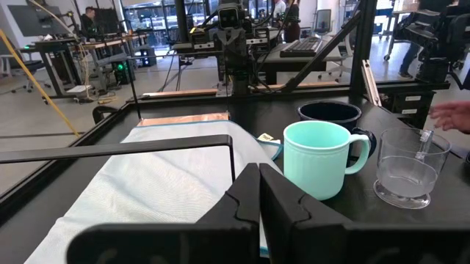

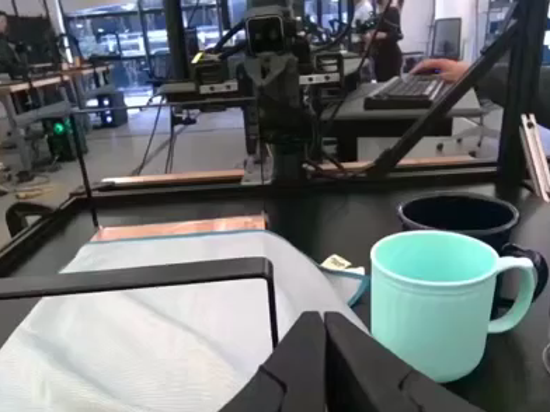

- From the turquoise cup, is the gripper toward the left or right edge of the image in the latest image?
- Left.
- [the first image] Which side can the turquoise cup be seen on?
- Right.
